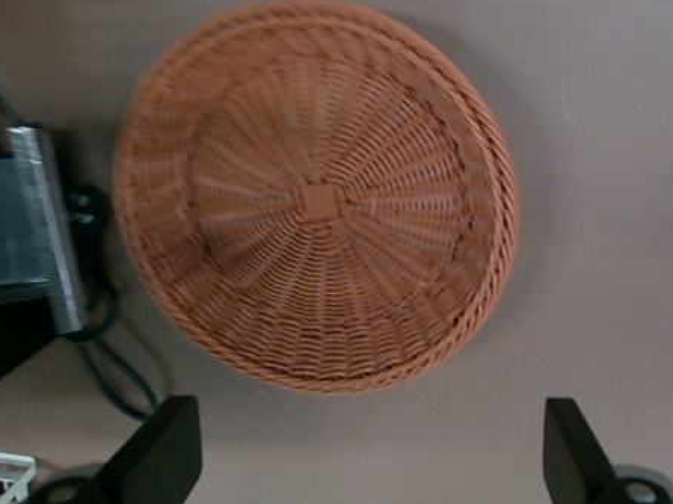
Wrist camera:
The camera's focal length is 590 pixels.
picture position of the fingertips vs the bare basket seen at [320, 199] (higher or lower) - lower
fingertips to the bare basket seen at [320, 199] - 30 cm
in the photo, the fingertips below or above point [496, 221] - below
